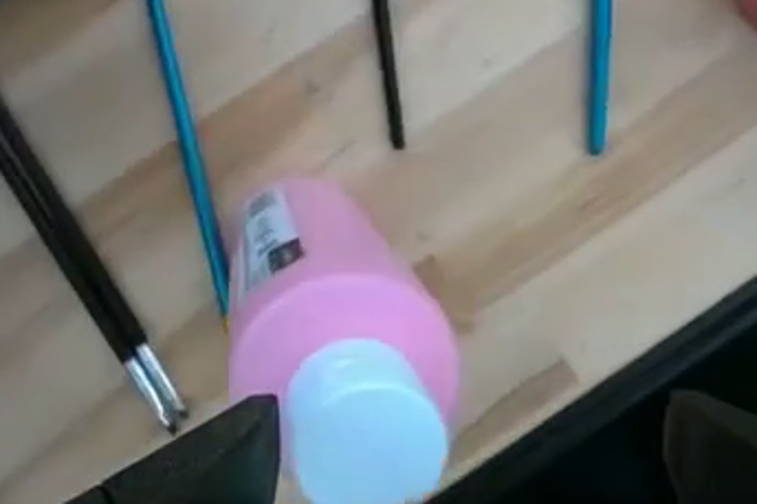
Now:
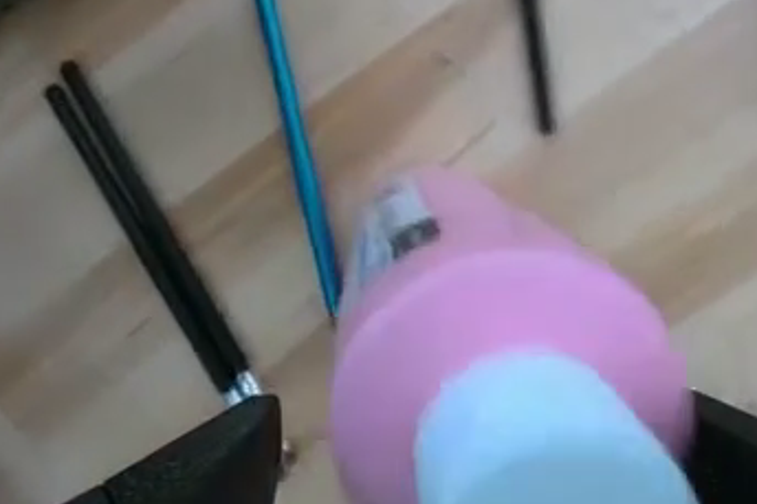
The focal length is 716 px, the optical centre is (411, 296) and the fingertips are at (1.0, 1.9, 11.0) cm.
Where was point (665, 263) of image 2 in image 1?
[492, 251]
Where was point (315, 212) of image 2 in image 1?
[205, 209]
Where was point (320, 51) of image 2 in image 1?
[209, 75]
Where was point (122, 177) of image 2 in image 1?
[31, 177]
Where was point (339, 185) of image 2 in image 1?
[225, 187]
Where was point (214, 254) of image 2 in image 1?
[116, 244]
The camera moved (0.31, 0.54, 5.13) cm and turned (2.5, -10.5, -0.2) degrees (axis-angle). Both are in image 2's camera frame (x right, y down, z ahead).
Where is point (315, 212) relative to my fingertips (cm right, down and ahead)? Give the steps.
Same point in image 1: (205, 209)
Lens distortion: small
With the camera's turn undone = (205, 209) rotated by (-2.5, 10.5, 0.2) degrees = (342, 243)
Parallax in y = 243 - 212 = 31 px
Pixels from centre = 243 - 296 = -53 px
Depth = (focal length × move down - pixels from centre × move ahead) / parallax = (716 × 0.54 - (-53) × 5.13) / 31 = (386.64 - (-271.89)) / 31 = 658.53 / 31 = 21.2 cm
Right of the camera = (x - centre x) × depth / focal length = (315 - 411) × 21.2 / 716 = -2.8 cm
Down from the camera = (y - centre y) × depth / focal length = (212 - 296) × 21.2 / 716 = -2.5 cm
From the fingertips = (right, down, depth) - fingertips = (-2.8, -2.5, 21.2) - (1.0, 1.9, 11.0) = (-3.8, -4.4, 10.2) cm
Is that point where the fingertips would close? no
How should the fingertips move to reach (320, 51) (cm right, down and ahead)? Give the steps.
Same point in image 1: (209, 75)
Lens distortion: small
With the camera's turn undone = (209, 75) rotated by (-2.5, 10.5, 0.2) degrees = (347, 115)
Parallax in y = 115 - 51 = 64 px
Pixels from centre = 115 - 296 = -181 px
Depth = (focal length × move down - pixels from centre × move ahead) / parallax = (716 × 0.54 - (-181) × 5.13) / 64 = (386.64 - (-928.53)) / 64 = 1315.17 / 64 = 20.5 cm
Right of the camera = (x - centre x) × depth / focal length = (320 - 411) × 20.5 / 716 = -2.6 cm
Down from the camera = (y - centre y) × depth / focal length = (51 - 296) × 20.5 / 716 = -7.0 cm
From the fingertips = (right, down, depth) - fingertips = (-2.6, -7.0, 20.5) - (1.0, 1.9, 11.0) = (-3.6, -8.9, 9.5) cm
Is that point where the fingertips would close? no
